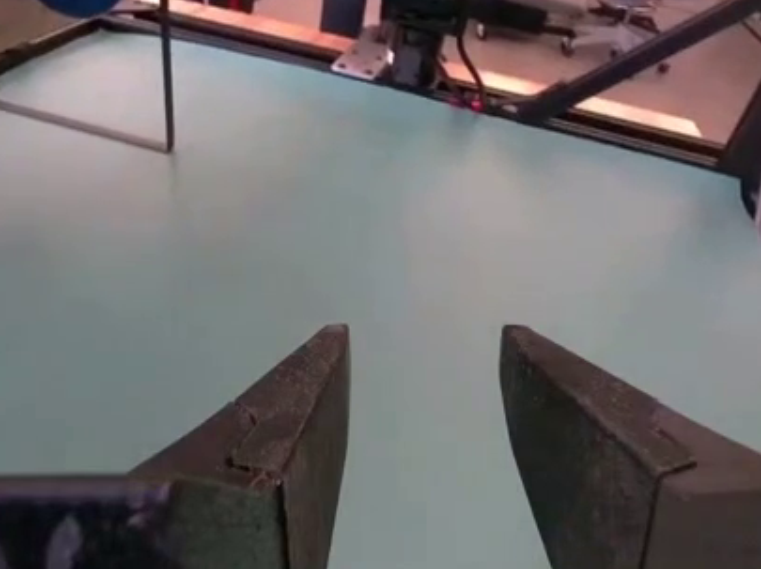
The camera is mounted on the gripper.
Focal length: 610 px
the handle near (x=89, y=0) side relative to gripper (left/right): Left
